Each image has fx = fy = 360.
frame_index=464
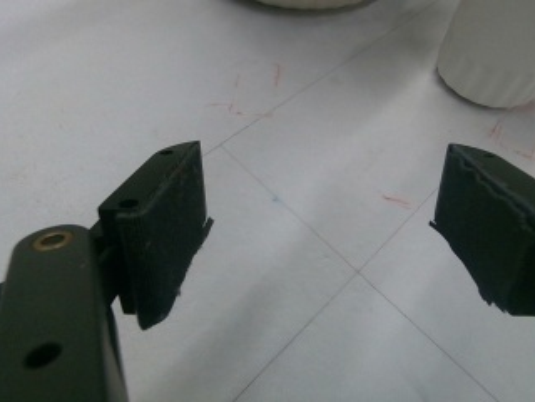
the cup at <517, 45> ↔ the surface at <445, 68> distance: 1.6 in
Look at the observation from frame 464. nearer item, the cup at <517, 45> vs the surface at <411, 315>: The surface at <411, 315>
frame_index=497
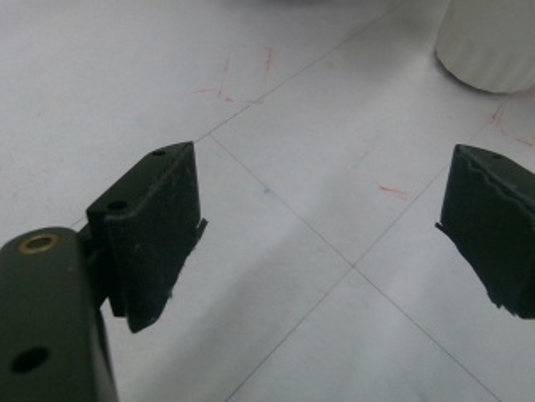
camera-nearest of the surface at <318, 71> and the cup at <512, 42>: The cup at <512, 42>
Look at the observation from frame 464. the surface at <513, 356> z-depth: 5.2 in
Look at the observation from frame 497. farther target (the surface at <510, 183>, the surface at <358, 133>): The surface at <358, 133>
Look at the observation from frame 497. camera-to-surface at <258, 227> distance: 6.1 in
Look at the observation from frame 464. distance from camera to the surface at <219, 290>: 5.9 in
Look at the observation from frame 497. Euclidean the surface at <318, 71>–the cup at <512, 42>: 3.8 in
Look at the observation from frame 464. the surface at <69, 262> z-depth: 2.7 in
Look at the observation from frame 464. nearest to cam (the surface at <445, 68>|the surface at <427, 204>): The surface at <427, 204>
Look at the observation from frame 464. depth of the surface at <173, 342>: 5.5 in
